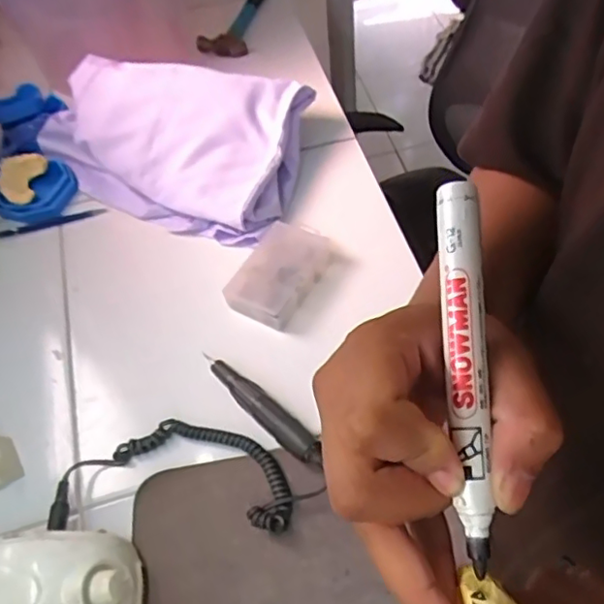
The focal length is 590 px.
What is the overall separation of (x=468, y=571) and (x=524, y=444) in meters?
0.052

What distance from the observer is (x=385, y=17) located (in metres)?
2.181

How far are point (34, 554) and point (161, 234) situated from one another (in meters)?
0.399

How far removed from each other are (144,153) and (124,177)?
0.131 ft

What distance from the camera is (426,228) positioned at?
4.018 feet

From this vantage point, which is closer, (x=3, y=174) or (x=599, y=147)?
(x=599, y=147)

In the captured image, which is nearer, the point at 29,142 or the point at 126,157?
the point at 126,157

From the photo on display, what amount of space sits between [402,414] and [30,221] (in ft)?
2.316

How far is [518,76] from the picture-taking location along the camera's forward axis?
327 mm

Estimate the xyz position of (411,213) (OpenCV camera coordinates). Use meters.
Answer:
(0.238, -0.189, 1.254)

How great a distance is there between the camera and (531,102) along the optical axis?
1.084 ft

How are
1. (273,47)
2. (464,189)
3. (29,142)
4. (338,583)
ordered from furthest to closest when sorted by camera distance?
(273,47)
(29,142)
(338,583)
(464,189)

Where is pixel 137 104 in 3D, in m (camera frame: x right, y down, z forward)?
(-0.199, -0.241, 0.744)

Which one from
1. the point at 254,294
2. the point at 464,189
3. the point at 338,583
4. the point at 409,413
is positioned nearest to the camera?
the point at 409,413

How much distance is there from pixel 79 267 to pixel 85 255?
0.057ft

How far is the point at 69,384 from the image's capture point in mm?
645

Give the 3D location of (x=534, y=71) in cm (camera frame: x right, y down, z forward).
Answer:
(12.9, -12.8, 31.9)

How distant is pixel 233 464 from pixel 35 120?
550 millimetres

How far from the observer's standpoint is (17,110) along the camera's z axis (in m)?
0.813

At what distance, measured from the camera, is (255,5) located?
988mm

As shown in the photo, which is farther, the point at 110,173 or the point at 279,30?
the point at 279,30

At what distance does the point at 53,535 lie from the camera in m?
0.489

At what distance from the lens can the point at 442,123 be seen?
116.9 centimetres
